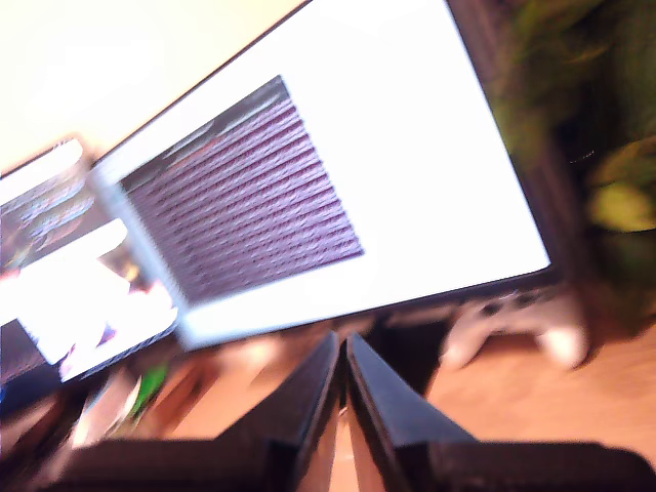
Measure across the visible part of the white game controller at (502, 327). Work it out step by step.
Real size ≈ 14.5 cm
Edges: (452, 327), (583, 327)
Apparent size = 583 - 452 = 131 px
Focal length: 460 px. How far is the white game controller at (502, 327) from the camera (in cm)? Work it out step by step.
Distance = focal length · real size / apparent size = 460 · 14.5 / 131 = 50.9 cm
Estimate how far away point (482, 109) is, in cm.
38.6
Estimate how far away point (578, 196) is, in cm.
46.4
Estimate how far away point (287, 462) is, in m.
0.066
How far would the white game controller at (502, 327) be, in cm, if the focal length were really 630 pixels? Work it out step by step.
Distance = focal length · real size / apparent size = 630 · 14.5 / 131 = 69.7 cm
